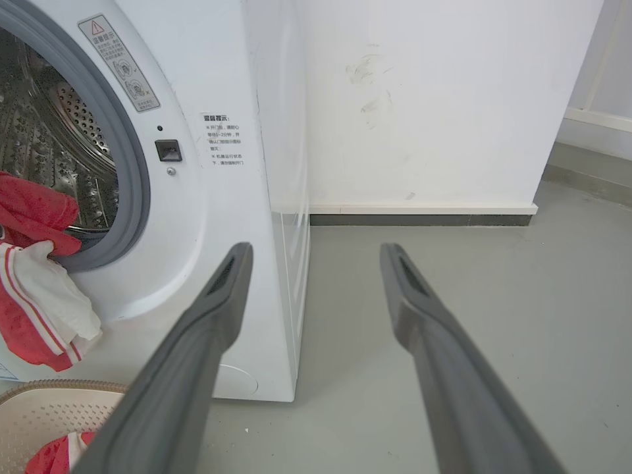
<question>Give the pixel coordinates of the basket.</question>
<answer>[18, 422]</answer>
